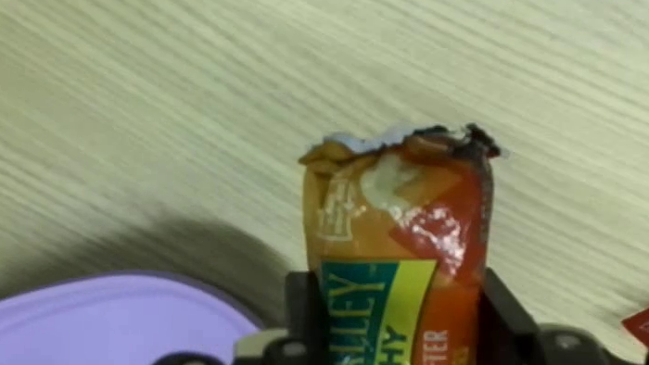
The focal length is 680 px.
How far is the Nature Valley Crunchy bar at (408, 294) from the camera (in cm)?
14.8
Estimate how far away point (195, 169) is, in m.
0.263
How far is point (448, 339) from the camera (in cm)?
15.0
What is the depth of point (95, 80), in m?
0.259
